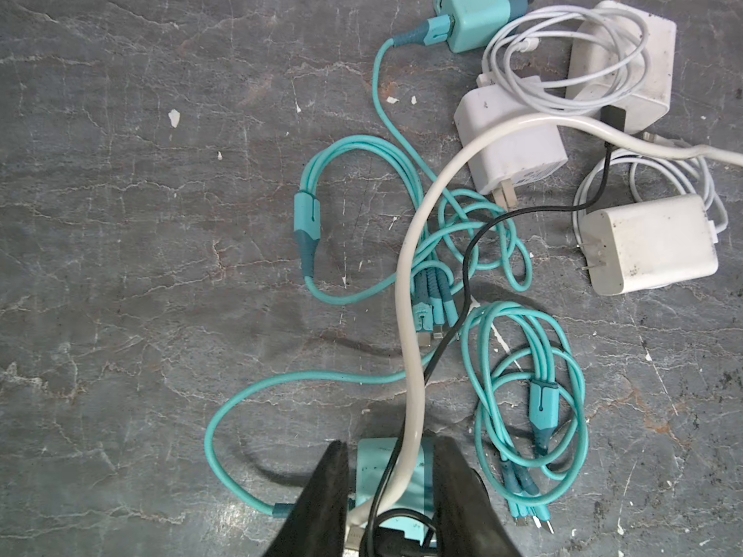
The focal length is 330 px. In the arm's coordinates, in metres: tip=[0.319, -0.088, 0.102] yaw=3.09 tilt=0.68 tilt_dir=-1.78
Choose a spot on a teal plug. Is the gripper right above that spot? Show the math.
Teal plug: at (417, 495)
Going straight down, the gripper lands at: (371, 408)
Error right in the picture ≈ 0.020 m
Error up in the picture ≈ -0.032 m
Picture right, in the arm's axes = (cos(yaw), sin(yaw)) = (cos(3.09), sin(3.09)) = (-0.999, 0.052)
Picture up, in the arm's axes = (-sin(yaw), cos(yaw)) = (-0.052, -0.999)
Move = error right * picture right + error up * picture up = 0.020 * (-0.999, 0.052) + (-0.032) * (-0.052, -0.999) = (-0.018, 0.033) m
Target = tip + move = (0.319, -0.088) + (-0.018, 0.033) = (0.301, -0.055) m
Length of the move = sqrt((-0.018)^2 + 0.033^2) = 0.038 m
Lined up (within 0.02 m)? 0.038 >= 0.02, so no
